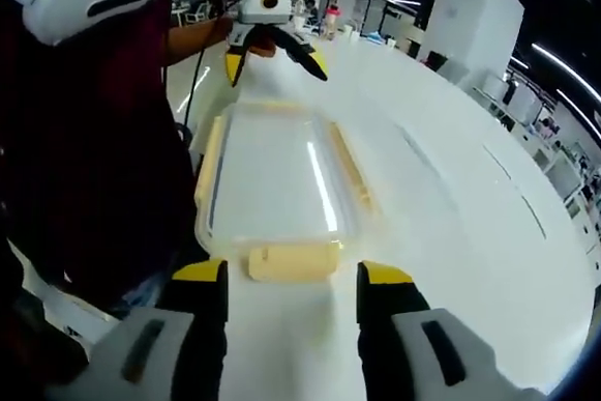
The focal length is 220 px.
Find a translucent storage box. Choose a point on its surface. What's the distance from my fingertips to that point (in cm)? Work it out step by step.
Where the fingertips would meet: at (310, 259), depth ≈ 12.8 cm
Translucent storage box: at (282, 196), depth ≈ 19.3 cm
Forward = object depth - fingertip depth = 19.3 - 12.8 = 6.5 cm
Right of the fingertips ≈ -2.0 cm
Down from the fingertips ≈ -3.2 cm
Distance = sqrt(forward^2 + right^2 + down^2) = sqrt(6.5^2 + (-2.0)^2 + (-3.2)^2) = 7.5 cm
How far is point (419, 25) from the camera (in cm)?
270.9
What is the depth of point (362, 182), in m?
0.223
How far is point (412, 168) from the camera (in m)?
0.261
